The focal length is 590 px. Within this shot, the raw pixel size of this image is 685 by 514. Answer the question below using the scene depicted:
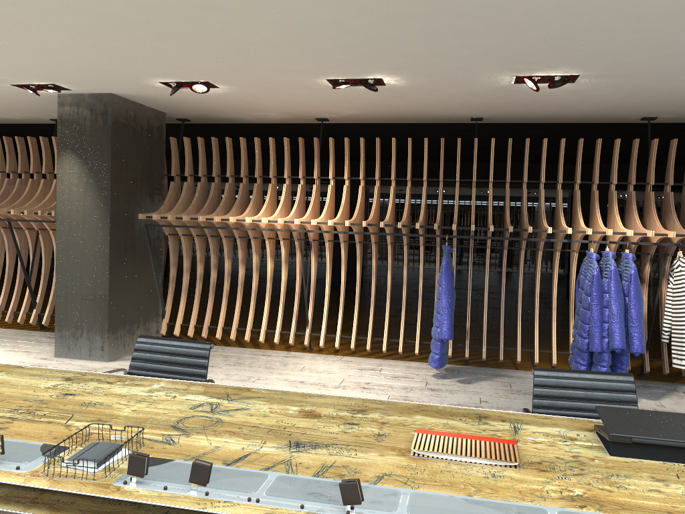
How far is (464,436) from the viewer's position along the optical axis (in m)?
2.19

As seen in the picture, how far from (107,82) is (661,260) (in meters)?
5.93

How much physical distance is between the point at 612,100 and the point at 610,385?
12.0 feet

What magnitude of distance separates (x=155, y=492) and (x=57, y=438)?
0.61 meters

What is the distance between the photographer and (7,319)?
7.70 meters

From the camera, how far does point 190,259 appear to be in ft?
24.6

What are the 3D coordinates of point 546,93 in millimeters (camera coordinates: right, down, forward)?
(1863, -1403, 5426)

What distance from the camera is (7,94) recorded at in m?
6.34

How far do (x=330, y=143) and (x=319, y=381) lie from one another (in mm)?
2773

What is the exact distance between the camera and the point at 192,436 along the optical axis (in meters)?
2.16

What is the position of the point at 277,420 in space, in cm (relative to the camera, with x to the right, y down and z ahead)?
(-26, 69, 236)

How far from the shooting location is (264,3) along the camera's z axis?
3.38m

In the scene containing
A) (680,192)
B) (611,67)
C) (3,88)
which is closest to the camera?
(611,67)

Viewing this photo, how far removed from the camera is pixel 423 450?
204 cm

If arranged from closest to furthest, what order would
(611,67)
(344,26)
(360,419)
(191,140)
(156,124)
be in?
(360,419) → (344,26) → (611,67) → (156,124) → (191,140)

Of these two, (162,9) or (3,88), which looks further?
(3,88)

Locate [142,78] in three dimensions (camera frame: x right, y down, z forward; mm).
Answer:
(-1815, -1522, 5372)

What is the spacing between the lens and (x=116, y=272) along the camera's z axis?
626cm

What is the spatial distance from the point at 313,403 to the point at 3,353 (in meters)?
5.21

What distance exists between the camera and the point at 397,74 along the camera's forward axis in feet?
16.1

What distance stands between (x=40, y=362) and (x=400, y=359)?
12.6 feet

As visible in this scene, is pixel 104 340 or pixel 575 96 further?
pixel 104 340

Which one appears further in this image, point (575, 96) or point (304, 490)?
point (575, 96)
